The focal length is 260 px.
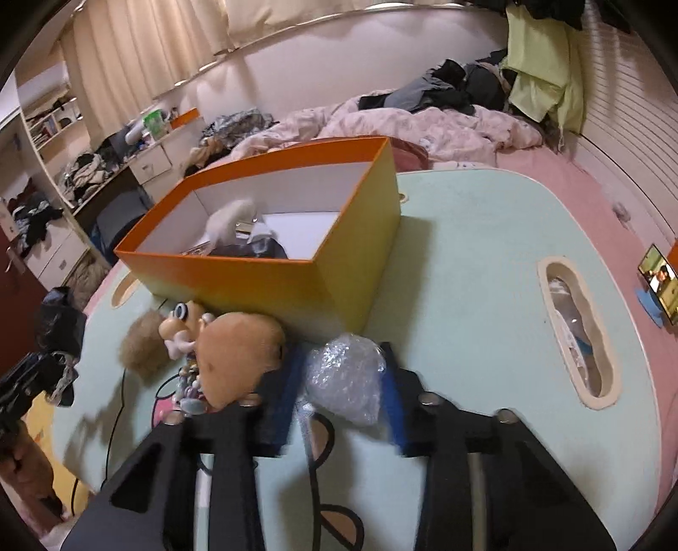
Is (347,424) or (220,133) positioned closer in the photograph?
(347,424)

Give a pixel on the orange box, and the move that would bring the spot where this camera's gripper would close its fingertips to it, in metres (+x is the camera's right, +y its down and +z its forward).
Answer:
[276,271], offset (-0.024, -0.041, -0.032)

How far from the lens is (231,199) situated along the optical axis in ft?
0.782

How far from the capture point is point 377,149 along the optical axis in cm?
17.1

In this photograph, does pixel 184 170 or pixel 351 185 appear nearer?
pixel 351 185

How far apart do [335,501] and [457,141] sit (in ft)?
2.077

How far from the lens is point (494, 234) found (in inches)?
6.24

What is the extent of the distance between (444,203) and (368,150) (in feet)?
0.247

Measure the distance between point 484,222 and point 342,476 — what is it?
0.610 ft

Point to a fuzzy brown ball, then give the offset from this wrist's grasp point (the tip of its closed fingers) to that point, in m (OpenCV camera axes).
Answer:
[142,348], offset (-0.136, 0.008, 0.011)

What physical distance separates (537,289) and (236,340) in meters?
0.170

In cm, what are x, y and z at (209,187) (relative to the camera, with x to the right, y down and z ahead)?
(-13.4, -10.3, 23.9)

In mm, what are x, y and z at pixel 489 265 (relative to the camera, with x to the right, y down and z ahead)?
(96, -12, 143)

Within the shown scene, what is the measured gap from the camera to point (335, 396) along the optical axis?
9.6cm

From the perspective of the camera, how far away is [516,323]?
11.4 centimetres

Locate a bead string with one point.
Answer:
(189, 390)

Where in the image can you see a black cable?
[116,420]

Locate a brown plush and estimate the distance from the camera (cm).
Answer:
[242,356], 11.5 cm

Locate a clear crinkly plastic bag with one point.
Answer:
(345,377)

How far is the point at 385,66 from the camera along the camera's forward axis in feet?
2.941

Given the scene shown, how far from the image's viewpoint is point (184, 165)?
1144 millimetres

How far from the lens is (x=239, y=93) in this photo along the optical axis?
1099mm

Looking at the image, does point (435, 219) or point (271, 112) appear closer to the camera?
point (435, 219)
